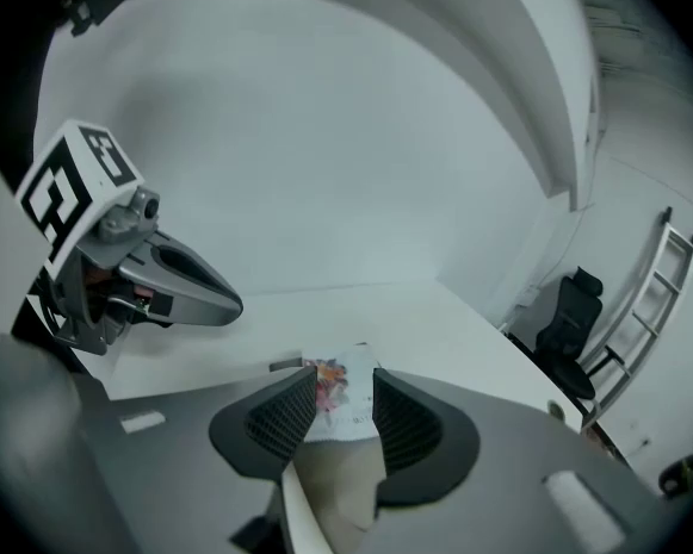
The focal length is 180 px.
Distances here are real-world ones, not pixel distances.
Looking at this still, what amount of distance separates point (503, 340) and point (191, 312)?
60.6cm

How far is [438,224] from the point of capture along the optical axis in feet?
1.522

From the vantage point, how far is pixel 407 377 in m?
0.087

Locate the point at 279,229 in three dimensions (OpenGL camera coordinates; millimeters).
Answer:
(-120, 86, -310)

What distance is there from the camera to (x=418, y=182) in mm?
366

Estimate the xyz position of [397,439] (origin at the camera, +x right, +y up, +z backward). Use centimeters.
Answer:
(2.7, -8.5, -7.3)

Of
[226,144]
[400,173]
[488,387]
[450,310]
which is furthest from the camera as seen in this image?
[450,310]

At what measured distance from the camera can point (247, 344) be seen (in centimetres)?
25.4

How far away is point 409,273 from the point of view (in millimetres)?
524

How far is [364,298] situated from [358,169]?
27.5 cm

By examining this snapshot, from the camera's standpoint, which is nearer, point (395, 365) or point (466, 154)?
point (395, 365)

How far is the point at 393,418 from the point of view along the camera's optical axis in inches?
3.09

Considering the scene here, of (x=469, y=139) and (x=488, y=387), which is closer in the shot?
(x=488, y=387)

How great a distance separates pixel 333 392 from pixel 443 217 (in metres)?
0.500

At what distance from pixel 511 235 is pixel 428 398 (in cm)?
107.3

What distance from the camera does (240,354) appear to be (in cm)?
23.6

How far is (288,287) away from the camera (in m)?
0.381

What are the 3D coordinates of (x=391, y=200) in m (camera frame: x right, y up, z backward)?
(0.097, 0.165, -0.367)

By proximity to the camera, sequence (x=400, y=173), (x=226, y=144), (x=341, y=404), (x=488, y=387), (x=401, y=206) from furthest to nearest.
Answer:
(x=401, y=206), (x=400, y=173), (x=488, y=387), (x=226, y=144), (x=341, y=404)

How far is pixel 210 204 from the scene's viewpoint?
0.778 ft

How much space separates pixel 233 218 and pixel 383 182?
11.31 inches

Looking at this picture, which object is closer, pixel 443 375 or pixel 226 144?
pixel 226 144

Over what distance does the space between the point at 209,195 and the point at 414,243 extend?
46.4cm
